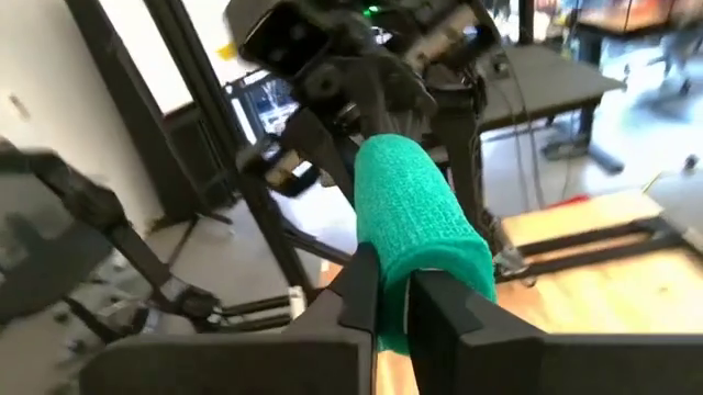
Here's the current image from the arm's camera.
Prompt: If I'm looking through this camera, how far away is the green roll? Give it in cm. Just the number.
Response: 9.0

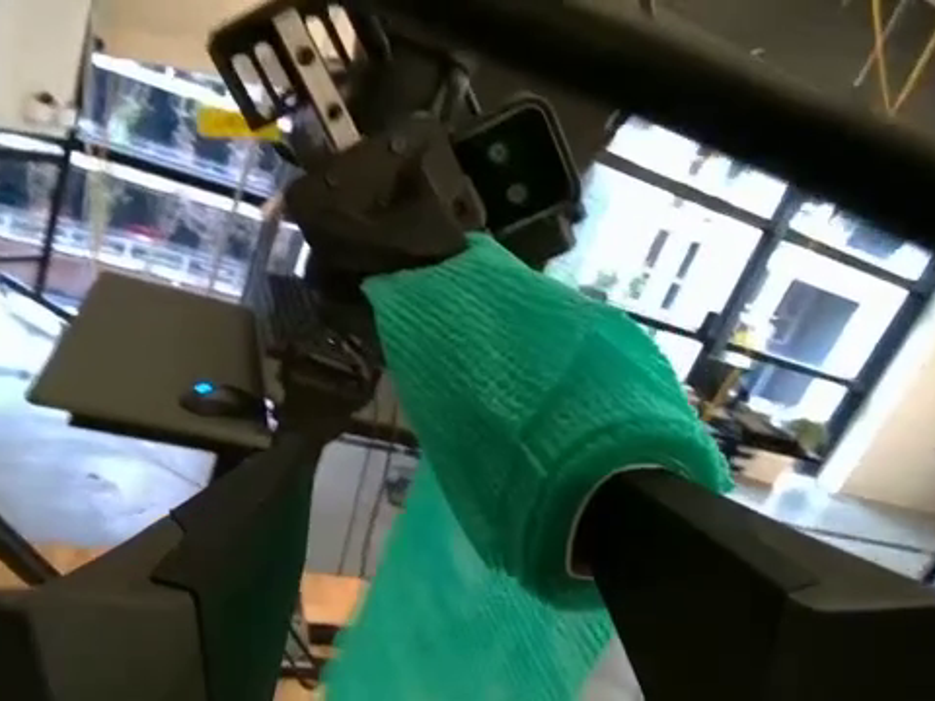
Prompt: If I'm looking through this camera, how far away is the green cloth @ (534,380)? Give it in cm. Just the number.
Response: 9.8

